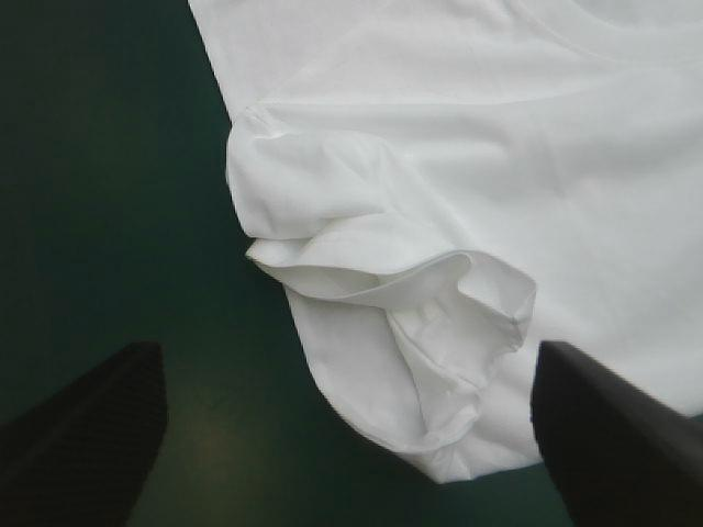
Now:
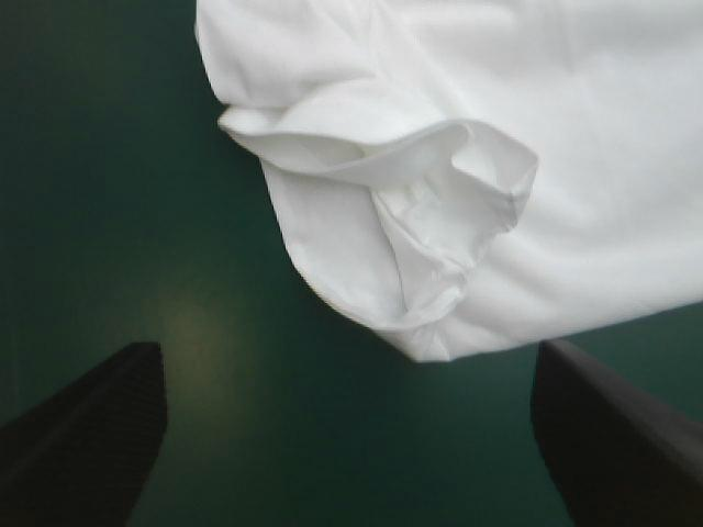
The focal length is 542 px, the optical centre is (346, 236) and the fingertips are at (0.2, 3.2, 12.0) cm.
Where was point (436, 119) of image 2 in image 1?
[441, 248]
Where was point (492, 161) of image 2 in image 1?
[495, 286]
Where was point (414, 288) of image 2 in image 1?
[432, 407]
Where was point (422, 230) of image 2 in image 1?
[435, 349]
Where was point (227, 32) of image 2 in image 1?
[254, 176]
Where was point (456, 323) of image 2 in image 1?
[474, 441]
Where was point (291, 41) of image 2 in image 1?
[310, 183]
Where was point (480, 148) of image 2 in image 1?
[483, 274]
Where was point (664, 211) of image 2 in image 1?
[660, 324]
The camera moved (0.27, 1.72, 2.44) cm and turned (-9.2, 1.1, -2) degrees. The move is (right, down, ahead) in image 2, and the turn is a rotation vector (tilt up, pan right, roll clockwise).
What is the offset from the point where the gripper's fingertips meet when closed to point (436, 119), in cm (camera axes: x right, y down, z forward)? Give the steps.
In image 1: (441, 248)
Lens distortion: small
Without the rotation = (441, 248) rotated by (9.2, -1.1, 2) degrees = (432, 164)
Parallax in y = 164 - 119 = 45 px
Pixels from centre = 164 - 236 = -72 px
Depth = (focal length * move down - pixels from centre * move ahead) / parallax = (542 * 1.72 - (-72) * 2.44) / 45 = (932.24 - (-175.68)) / 45 = 1107.92 / 45 = 24.6 cm
Right of the camera = (x - centre x) * depth / focal length = (436 - 346) * 24.6 / 542 = 4.1 cm
Down from the camera = (y - centre y) * depth / focal length = (119 - 236) * 24.6 / 542 = -5.3 cm
Offset = (right, down, depth) - fingertips = (4.1, -5.3, 24.6) - (0.2, 3.2, 12.0) = (3.9, -8.5, 12.6) cm
Would the fingertips close on that exact spot? no
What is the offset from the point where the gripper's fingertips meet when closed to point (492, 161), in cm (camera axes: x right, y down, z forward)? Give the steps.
In image 1: (495, 286)
Lens distortion: small
Without the rotation = (495, 286) rotated by (9.2, -1.1, 2) degrees = (483, 204)
Parallax in y = 204 - 161 = 43 px
Pixels from centre = 204 - 236 = -32 px
Depth = (focal length * move down - pixels from centre * move ahead) / parallax = (542 * 1.72 - (-32) * 2.44) / 43 = (932.24 - (-78.08)) / 43 = 1010.32 / 43 = 23.5 cm
Right of the camera = (x - centre x) * depth / focal length = (492 - 346) * 23.5 / 542 = 6.3 cm
Down from the camera = (y - centre y) * depth / focal length = (161 - 236) * 23.5 / 542 = -3.3 cm
Offset = (right, down, depth) - fingertips = (6.3, -3.3, 23.5) - (0.2, 3.2, 12.0) = (6.1, -6.5, 11.5) cm
Would the fingertips close on that exact spot? no
